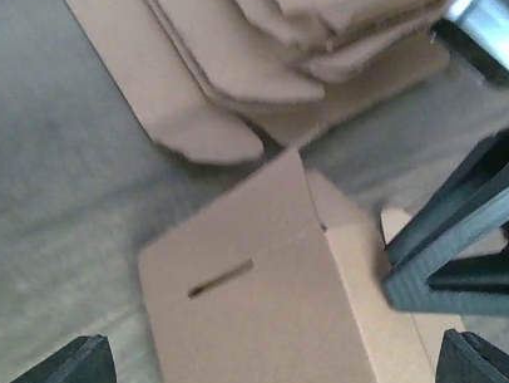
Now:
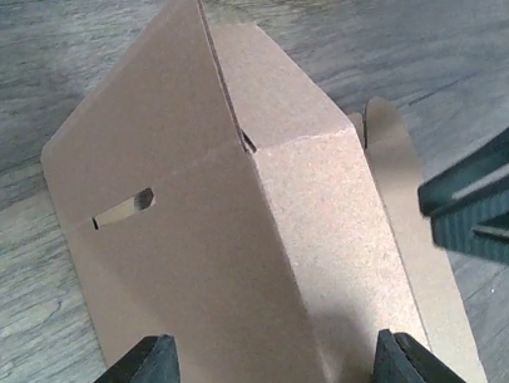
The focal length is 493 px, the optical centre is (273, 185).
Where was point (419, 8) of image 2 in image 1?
[403, 125]
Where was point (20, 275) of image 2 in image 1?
out of view
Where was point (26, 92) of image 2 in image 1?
[87, 271]
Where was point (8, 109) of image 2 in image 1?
[76, 286]
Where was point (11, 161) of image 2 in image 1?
[80, 322]
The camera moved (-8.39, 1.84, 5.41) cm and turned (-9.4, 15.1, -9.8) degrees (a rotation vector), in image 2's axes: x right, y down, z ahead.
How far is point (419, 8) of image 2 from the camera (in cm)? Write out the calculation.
Same point in image 1: (403, 125)
Lens distortion: small
Without the rotation = (403, 125) rotated by (9.4, -15.1, 9.8) degrees = (287, 56)
Parallax in x = 287 − 419 = -132 px
Pixels from centre = 287 − 273 = 14 px
Depth = (focal length × move right − pixels from centre × move ahead) / parallax = (493 × (-8.39) − 14 × 5.41) / (-132) = (-4136.27 − 75.74) / (-132) = -4212.01 / (-132) = 31.9 cm
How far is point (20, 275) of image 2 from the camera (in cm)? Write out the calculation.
Same point in image 1: out of view, so can't triangulate
Depth ≈ 18.5 cm
